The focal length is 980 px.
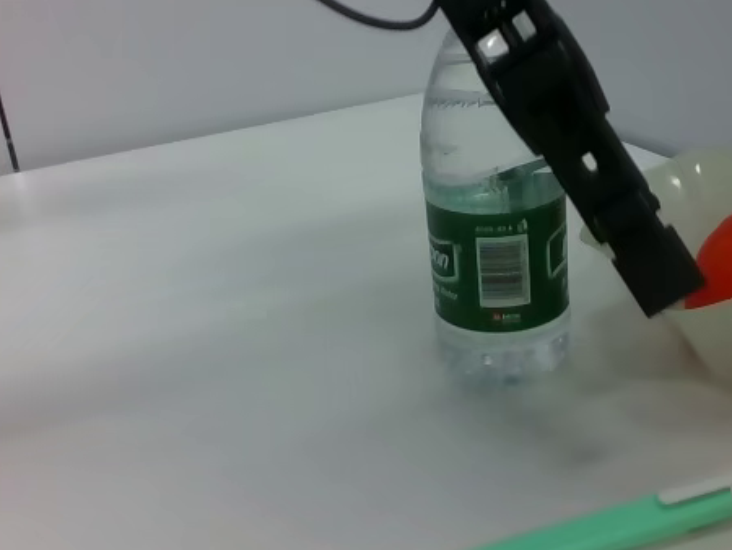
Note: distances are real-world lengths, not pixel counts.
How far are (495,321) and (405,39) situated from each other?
1.783 feet

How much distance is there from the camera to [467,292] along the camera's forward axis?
0.41 m

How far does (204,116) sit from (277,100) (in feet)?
0.22

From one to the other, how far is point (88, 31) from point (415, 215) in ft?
1.13

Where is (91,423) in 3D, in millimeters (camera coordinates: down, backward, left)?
(64, -438, 117)

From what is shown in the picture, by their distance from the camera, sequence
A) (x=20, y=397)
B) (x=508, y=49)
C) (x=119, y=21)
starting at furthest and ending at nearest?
1. (x=119, y=21)
2. (x=20, y=397)
3. (x=508, y=49)

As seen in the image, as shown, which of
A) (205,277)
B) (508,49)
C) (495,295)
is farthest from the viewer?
(205,277)

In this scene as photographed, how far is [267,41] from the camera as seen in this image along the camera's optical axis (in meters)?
0.85

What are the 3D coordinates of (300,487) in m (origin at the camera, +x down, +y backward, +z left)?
(0.080, -0.378, 0.025)

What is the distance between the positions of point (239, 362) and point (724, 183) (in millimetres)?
257

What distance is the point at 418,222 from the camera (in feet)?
2.03

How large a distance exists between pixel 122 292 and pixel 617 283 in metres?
0.27

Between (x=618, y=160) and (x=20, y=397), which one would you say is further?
(x=20, y=397)

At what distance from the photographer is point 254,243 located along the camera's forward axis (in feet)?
2.00

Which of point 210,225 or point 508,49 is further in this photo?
point 210,225

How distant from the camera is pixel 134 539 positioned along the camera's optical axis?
36.2cm

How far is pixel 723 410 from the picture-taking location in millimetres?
392

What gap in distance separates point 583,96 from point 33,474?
26.3 centimetres

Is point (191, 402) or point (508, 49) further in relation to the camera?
point (191, 402)

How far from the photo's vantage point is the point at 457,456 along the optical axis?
384mm

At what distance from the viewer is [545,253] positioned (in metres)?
0.40

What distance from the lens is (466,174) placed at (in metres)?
0.39

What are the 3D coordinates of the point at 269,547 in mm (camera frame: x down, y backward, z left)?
(94, -348, 33)
